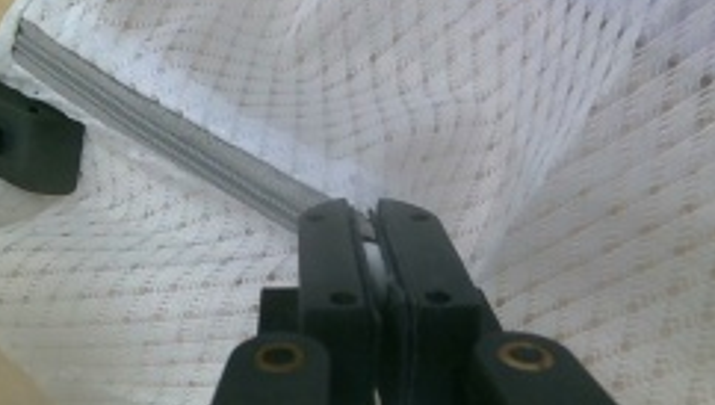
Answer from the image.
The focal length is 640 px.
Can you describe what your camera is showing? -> My dark gripper's closed jaws are over a rumpled white fabric full of small holes, with a grey ridged strip running across it and part of a dark object at the left edge.
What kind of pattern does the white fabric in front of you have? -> Rows of small holes
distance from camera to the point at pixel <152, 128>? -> 12.7 cm
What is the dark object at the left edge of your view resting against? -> The white fabric
